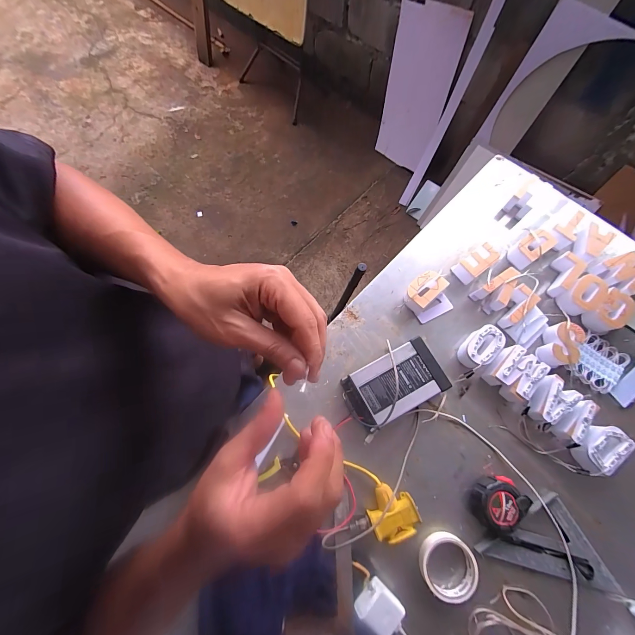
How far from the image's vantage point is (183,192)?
5.514 ft

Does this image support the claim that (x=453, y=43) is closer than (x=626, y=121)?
No

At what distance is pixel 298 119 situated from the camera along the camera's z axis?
5.909 ft

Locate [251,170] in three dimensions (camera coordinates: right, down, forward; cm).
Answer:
(-37.9, -83.9, 171.7)

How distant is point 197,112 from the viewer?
1.89 meters

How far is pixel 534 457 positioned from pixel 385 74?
187.7 centimetres

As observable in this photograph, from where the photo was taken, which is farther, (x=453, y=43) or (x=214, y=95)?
(x=214, y=95)

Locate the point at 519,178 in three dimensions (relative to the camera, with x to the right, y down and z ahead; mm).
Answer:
(508, -349, 757)

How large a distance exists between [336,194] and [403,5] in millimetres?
820

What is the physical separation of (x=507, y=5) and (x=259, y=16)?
1161mm

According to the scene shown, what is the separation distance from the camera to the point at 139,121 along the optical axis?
1.86 metres

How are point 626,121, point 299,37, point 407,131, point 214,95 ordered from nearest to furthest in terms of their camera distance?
point 626,121
point 299,37
point 407,131
point 214,95

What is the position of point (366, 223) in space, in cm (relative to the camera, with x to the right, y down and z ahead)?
(26.4, -50.9, 162.5)

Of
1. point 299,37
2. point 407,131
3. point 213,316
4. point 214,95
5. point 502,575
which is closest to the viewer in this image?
point 213,316

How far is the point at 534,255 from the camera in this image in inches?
26.27

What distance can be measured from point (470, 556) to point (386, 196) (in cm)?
156.1

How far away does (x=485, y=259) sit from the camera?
649mm

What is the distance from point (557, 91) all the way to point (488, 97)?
25.4 cm

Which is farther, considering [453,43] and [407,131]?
[407,131]

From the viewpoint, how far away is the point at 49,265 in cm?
22.1

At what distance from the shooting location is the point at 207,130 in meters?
1.85

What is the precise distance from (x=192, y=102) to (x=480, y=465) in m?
2.42

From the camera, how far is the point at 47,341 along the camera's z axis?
0.21m
